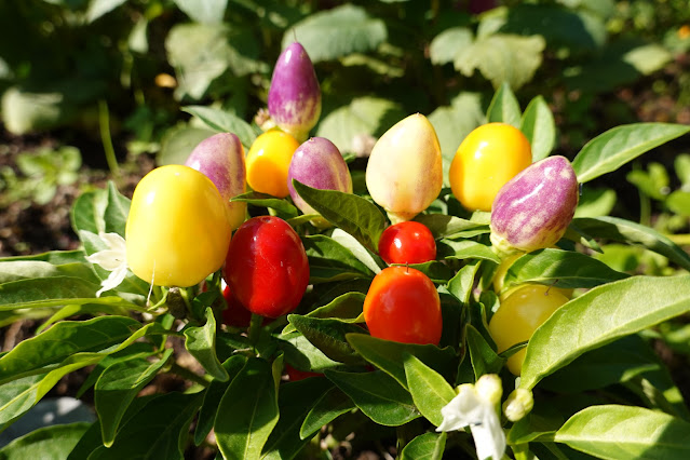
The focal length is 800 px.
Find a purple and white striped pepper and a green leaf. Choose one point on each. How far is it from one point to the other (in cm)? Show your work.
Purple and white striped pepper: pixel (535, 206), depth ≈ 18.3 cm
Green leaf: pixel (559, 270), depth ≈ 18.5 cm
Gap across the image ≈ 1.6 cm
Depth gap = 18.5 − 18.3 = 0.2 cm
Total distance = √(gap across the image² + depth gap²) = √(1.6² + 0.2²) = 1.6 cm
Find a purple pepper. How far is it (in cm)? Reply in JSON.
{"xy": [295, 93], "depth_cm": 22.0}
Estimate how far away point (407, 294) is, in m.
0.18
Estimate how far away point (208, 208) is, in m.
0.18
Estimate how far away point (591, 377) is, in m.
0.21
